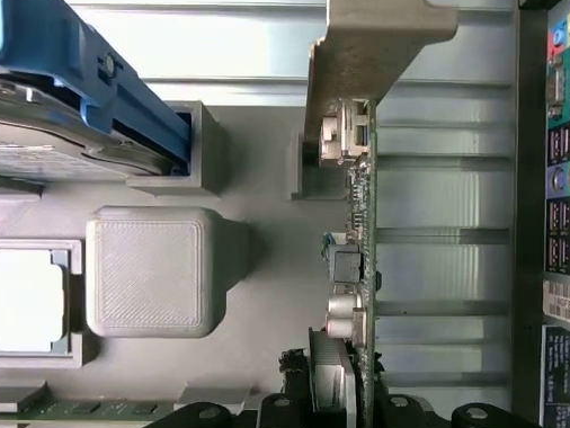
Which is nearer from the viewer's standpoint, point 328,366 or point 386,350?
point 328,366

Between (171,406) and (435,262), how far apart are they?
15.6 cm

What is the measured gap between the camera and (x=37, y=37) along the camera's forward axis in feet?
0.277

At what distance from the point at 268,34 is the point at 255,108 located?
42 millimetres

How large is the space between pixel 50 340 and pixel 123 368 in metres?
0.038

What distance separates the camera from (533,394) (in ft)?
0.706

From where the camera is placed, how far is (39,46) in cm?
8.5

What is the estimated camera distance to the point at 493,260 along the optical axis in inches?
9.14

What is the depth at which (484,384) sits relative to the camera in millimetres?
230

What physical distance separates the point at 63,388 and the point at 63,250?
74 mm

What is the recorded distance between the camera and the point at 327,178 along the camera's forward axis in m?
0.218

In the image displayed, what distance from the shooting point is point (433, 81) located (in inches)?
9.32

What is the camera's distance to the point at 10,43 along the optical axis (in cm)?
7.9

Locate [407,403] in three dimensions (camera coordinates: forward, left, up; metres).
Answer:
(0.106, -0.030, -0.047)

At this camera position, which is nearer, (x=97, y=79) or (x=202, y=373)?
(x=97, y=79)

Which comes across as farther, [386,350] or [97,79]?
[386,350]

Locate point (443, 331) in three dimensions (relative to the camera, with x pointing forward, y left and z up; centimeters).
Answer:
(23.3, -8.6, -6.4)
